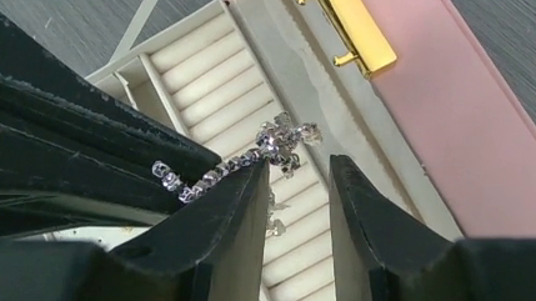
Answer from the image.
Does the photo show a gold clasp?
yes
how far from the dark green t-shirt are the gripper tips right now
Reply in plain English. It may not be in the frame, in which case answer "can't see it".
can't see it
